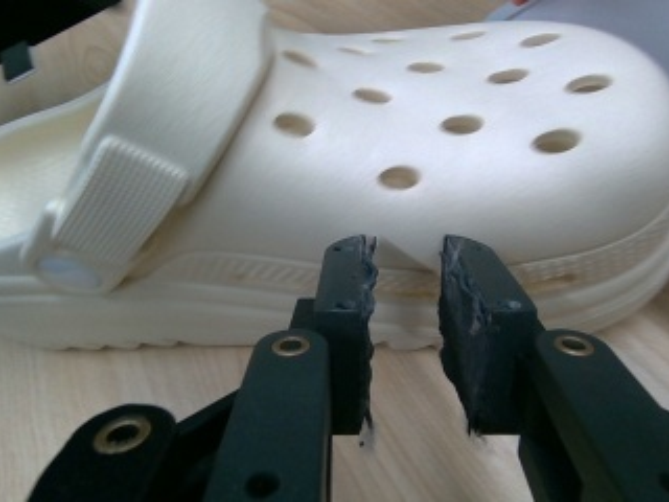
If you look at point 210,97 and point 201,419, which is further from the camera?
point 210,97

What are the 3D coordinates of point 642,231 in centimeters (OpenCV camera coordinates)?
(6.6, -0.4, 9.1)

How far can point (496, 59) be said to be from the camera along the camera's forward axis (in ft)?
0.358

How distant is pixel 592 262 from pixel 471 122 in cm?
4.1

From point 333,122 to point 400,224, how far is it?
29 mm

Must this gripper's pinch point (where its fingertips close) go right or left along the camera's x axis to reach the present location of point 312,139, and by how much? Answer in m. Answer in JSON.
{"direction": "left", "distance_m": 0.022}

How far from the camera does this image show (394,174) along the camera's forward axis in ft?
0.316

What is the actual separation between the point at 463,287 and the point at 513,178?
0.026 m

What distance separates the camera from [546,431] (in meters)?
0.064

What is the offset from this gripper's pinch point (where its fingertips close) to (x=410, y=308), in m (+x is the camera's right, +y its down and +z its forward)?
(0.003, 0.009, 0.007)

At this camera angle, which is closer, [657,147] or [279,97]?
[657,147]

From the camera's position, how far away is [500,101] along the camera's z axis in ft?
0.315

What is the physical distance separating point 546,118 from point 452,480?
0.098 m

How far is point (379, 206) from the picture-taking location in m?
0.095

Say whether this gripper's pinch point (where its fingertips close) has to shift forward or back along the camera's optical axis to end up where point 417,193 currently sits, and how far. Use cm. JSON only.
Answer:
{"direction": "back", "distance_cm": 1.9}

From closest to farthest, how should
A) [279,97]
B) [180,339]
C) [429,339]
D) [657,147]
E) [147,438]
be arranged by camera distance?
1. [147,438]
2. [657,147]
3. [279,97]
4. [429,339]
5. [180,339]

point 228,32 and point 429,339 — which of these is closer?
point 228,32

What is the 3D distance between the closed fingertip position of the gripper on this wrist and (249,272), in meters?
0.040

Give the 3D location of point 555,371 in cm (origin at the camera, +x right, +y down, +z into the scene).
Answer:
(3.1, 1.7, 6.1)

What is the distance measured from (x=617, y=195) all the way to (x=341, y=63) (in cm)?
8.0

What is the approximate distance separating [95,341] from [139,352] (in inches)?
0.65

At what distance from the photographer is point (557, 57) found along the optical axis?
99 millimetres

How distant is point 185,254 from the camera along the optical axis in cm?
11.9

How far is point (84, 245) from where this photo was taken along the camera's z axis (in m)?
0.110

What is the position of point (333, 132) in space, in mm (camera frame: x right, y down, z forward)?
(0, -26, 101)

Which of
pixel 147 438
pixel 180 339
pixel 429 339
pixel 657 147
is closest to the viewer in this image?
pixel 147 438

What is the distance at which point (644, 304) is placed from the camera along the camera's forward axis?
0.133m
